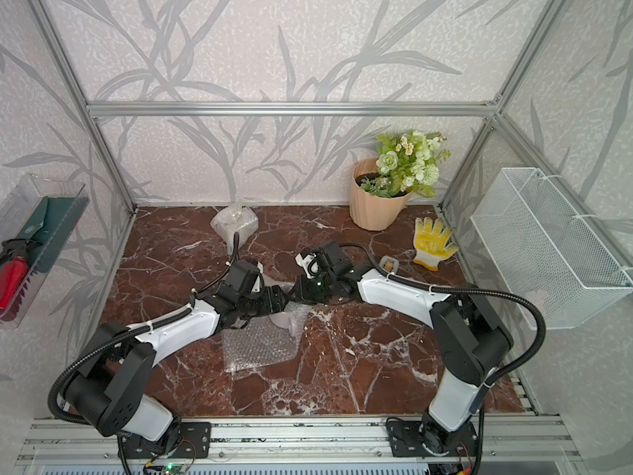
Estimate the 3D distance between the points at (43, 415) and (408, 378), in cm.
91.7
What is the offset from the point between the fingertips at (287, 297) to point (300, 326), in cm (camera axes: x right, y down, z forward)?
3.1, 6.5, -5.1
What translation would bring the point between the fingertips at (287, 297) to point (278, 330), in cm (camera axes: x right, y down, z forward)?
-2.3, 9.7, 1.8
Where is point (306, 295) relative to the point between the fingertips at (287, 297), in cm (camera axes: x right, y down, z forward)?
4.3, -2.1, -9.4
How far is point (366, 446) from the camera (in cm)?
74.9
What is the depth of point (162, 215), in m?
1.21
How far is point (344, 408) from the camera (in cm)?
79.8
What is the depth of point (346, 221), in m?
1.19
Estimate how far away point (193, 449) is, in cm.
73.4
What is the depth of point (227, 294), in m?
0.70
